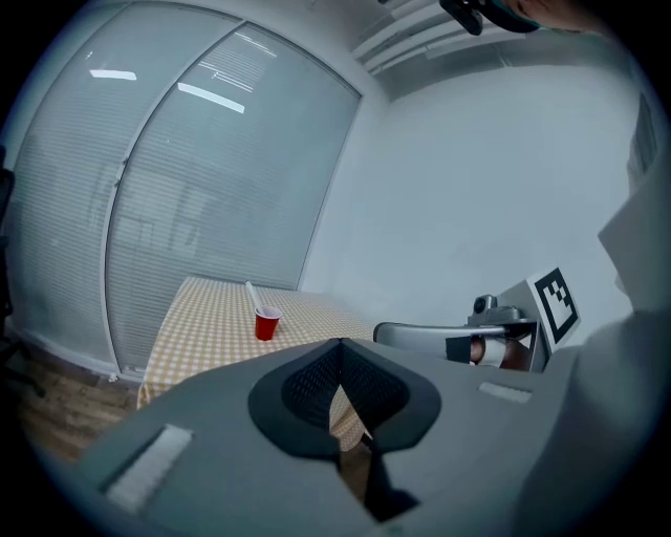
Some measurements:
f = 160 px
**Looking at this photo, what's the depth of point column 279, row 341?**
About 397 mm

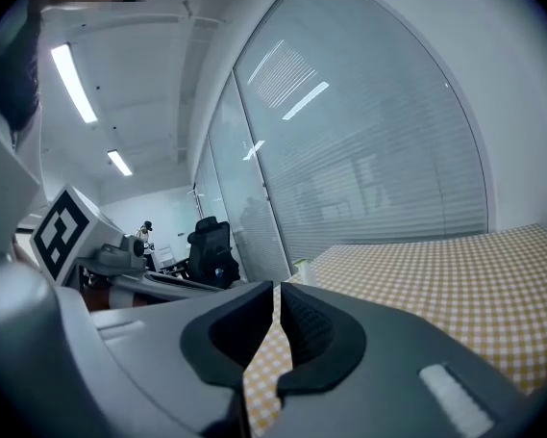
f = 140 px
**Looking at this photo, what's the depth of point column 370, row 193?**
About 492 mm

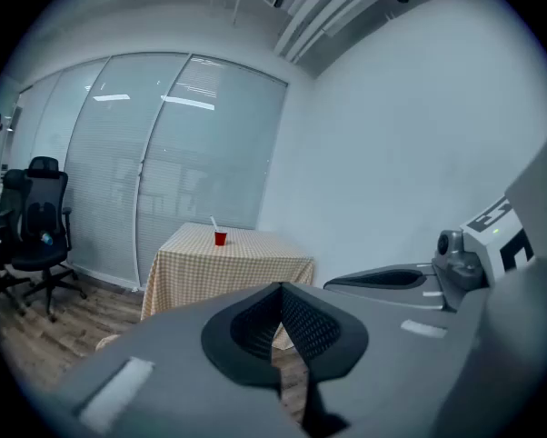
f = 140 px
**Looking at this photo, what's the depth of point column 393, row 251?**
About 443 mm

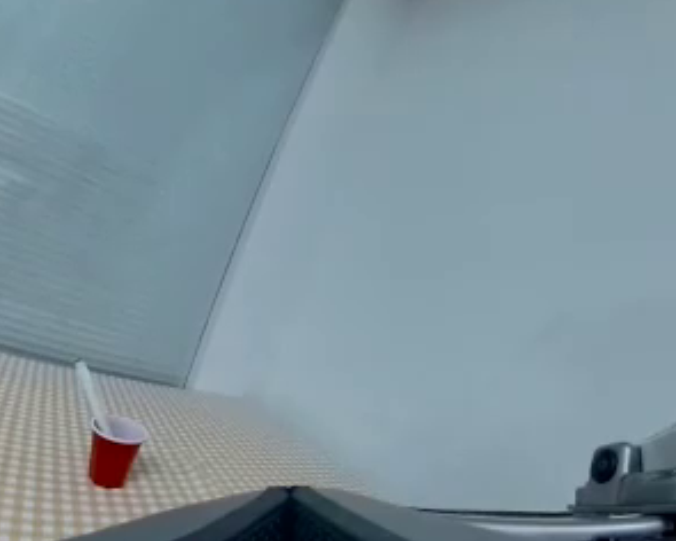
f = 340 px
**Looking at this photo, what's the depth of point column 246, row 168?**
About 995 mm

